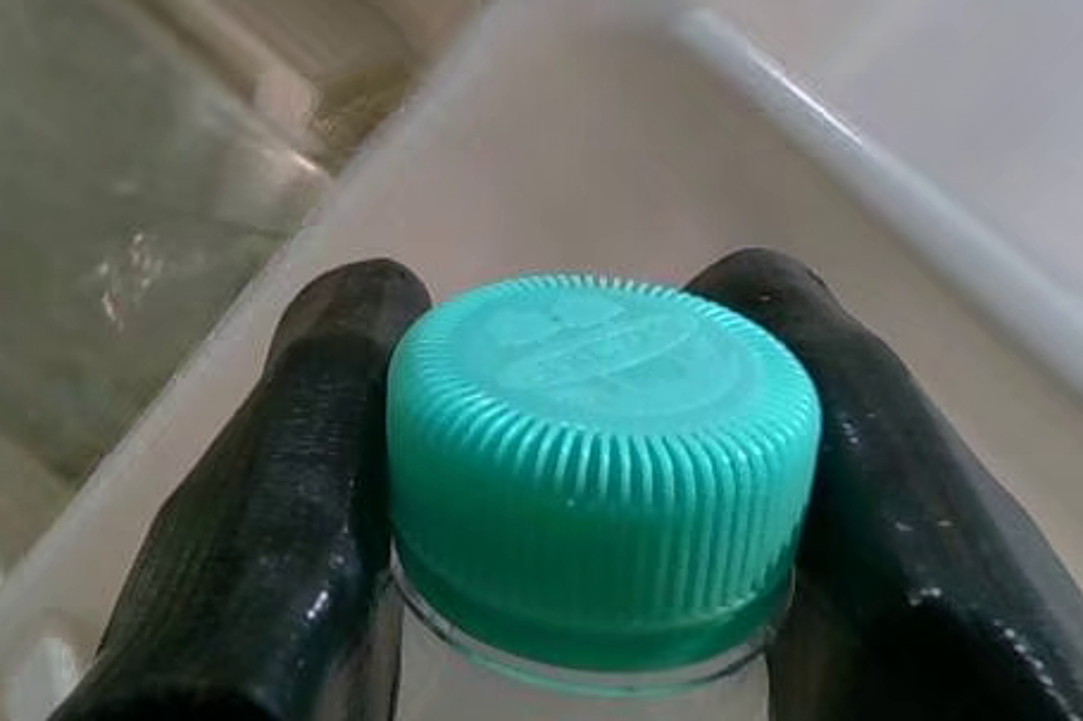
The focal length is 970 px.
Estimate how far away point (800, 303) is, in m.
0.083
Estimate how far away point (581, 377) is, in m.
0.066
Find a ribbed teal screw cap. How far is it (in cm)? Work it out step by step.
Location: (605, 441)
Endpoints: (392, 451), (806, 497)
Size in the image = √((806 − 392)² + (497 − 451)²) = 417 px
Actual size ≈ 2.7 cm
Depth = focal length × actual size ÷ size in the image = 970 × 2.7 ÷ 417 = 6.3 cm
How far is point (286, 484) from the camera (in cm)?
6.1
